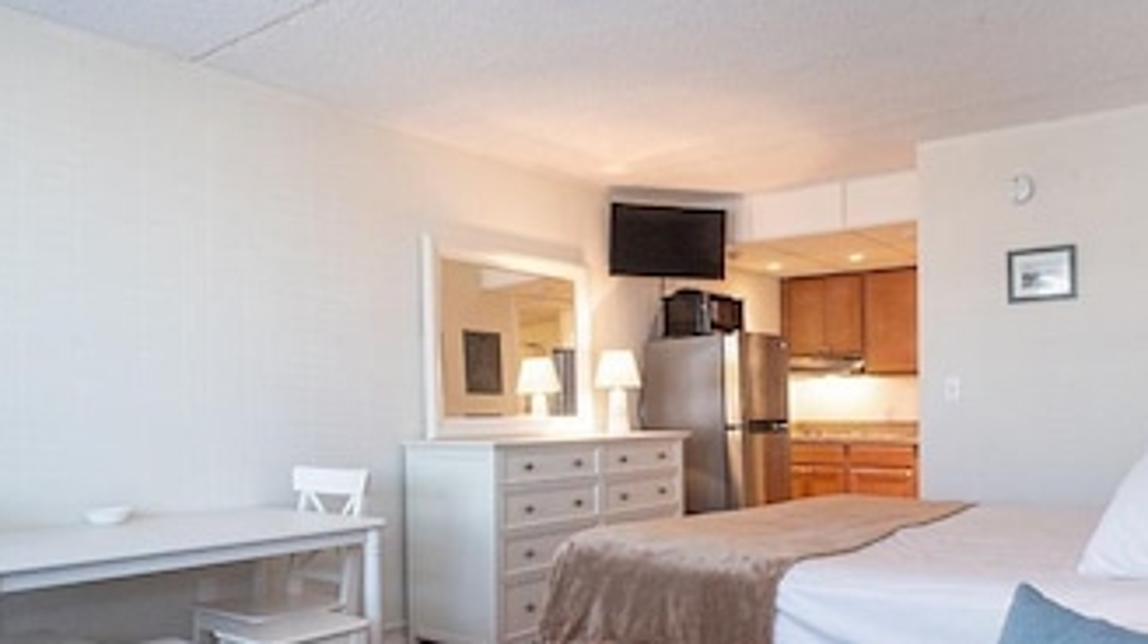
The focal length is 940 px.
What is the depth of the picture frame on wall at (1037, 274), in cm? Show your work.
Endpoints: (1006, 274), (1078, 274)
Physical span ~ 33.6 cm
Span in pixels = 1078 - 1006 = 72 px
Distance from the camera = focal length * physical span / span in pixels = 940 * 33.6 / 72 = 438.7 cm
